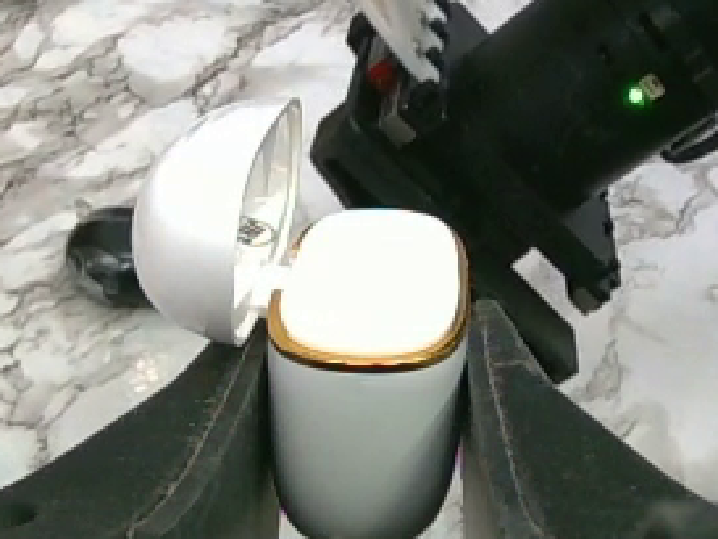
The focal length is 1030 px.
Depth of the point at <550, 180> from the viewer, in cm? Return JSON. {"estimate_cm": 27.7}
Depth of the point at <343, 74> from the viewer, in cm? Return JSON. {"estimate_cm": 52.1}
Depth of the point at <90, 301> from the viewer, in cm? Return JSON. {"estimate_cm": 38.5}
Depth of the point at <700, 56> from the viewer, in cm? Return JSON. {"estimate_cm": 24.9}
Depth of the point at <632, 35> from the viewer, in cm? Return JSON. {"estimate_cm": 25.4}
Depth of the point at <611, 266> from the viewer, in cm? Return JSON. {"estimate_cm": 29.3}
